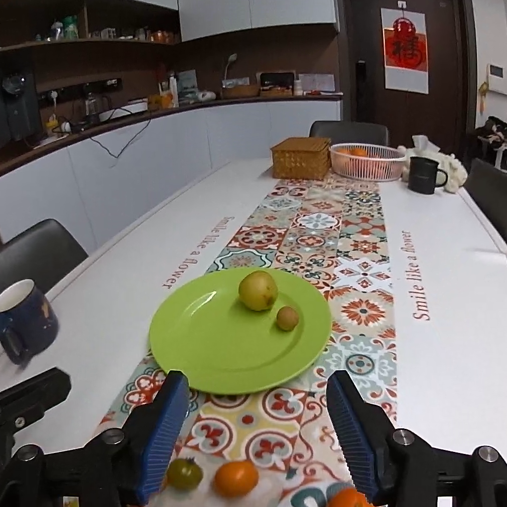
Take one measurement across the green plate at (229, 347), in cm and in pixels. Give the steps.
Physical size ≈ 21.0 cm
Edge pixels: (151, 348), (330, 312)
Apparent size = √((330 - 151)² + (348 - 312)²) = 183 px
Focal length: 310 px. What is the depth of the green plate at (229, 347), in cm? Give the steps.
Distance = focal length × physical size / apparent size = 310 × 21.0 / 183 = 35.6 cm
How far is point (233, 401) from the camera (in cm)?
29.3
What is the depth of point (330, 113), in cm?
159.1
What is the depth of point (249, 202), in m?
0.727
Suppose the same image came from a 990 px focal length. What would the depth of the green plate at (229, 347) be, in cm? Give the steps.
Distance = focal length × physical size / apparent size = 990 × 21.0 / 183 = 113.6 cm
